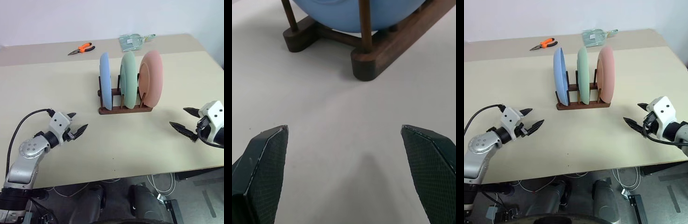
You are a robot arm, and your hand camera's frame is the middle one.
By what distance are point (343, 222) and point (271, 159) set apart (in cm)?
5.3

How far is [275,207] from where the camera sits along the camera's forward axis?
78 mm

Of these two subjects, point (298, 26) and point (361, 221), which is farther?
point (298, 26)

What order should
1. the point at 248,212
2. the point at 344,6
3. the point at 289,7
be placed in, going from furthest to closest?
the point at 289,7, the point at 344,6, the point at 248,212

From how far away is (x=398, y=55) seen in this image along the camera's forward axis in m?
0.187

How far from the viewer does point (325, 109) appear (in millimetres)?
157

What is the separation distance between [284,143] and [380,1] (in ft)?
0.382

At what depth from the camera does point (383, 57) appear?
0.552ft

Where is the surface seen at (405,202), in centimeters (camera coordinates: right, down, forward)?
(3.1, 4.6, 10.6)

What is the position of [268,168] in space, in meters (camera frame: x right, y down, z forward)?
(-0.027, 0.020, 0.072)

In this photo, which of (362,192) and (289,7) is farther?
(289,7)

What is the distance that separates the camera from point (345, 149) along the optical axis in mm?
131

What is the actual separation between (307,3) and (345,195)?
0.155 metres

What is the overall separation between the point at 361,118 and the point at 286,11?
0.136 meters

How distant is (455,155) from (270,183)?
0.215 ft

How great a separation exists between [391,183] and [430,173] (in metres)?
0.039

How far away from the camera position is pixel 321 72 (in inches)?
7.54

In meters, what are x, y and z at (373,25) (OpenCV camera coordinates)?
(0.023, -0.069, 0.166)

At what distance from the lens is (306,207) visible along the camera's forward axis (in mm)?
108

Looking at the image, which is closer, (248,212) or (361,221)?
(248,212)

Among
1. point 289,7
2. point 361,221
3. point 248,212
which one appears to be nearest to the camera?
point 248,212

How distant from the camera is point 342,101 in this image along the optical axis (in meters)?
0.161

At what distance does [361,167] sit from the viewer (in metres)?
0.122
